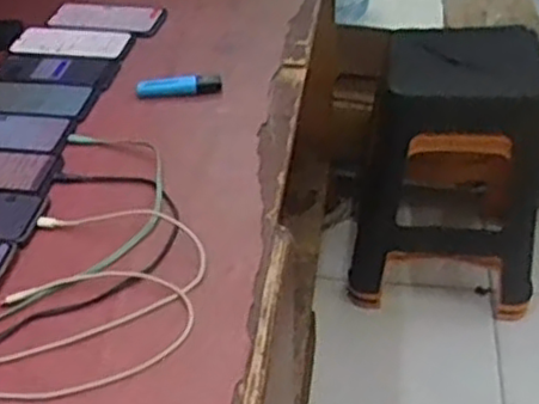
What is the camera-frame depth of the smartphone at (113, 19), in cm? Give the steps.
Opposite edges: (53, 14), (163, 23)
Actual size across the line of sight ~ 15.9 cm
Apparent size = sqrt((163 - 53)**2 + (23 - 14)**2) = 110 px
Focal length ~ 790 px
Depth = focal length * actual size / apparent size = 790 * 15.9 / 110 = 114.2 cm
